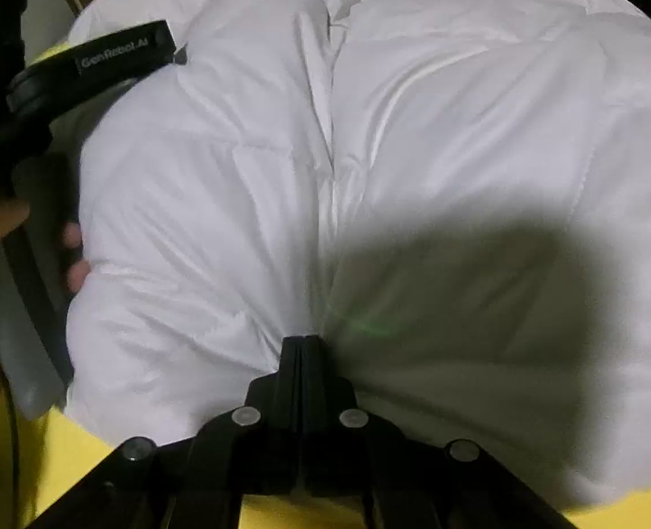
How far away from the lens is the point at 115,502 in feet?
0.158

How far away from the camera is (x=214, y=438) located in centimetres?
6.9

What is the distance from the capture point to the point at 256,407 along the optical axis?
0.279ft

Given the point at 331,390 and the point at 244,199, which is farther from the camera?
the point at 244,199

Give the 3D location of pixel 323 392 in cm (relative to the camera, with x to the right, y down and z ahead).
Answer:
(0.0, 3.4, 8.9)

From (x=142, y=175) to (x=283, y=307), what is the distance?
86 mm

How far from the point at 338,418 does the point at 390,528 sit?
3.5 centimetres

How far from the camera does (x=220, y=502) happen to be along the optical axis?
0.168ft

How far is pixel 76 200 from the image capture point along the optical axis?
0.501 ft

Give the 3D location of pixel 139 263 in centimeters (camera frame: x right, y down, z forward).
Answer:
(-7.8, 0.0, 13.3)

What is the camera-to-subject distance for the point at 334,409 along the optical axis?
0.085m

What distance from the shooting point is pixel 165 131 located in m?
0.141

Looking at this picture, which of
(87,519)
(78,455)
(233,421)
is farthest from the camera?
(78,455)

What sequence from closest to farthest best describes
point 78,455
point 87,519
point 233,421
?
1. point 87,519
2. point 233,421
3. point 78,455

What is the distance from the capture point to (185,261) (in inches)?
5.06

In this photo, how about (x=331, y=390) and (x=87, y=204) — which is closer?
(x=331, y=390)

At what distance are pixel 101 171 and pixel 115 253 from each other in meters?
0.045

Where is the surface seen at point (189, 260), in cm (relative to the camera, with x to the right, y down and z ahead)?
(-5.3, -0.2, 12.9)

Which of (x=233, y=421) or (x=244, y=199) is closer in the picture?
(x=233, y=421)

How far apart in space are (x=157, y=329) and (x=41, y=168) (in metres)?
0.114

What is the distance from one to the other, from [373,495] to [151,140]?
0.160 meters

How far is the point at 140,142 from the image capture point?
0.141 meters

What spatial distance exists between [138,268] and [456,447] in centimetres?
13.3
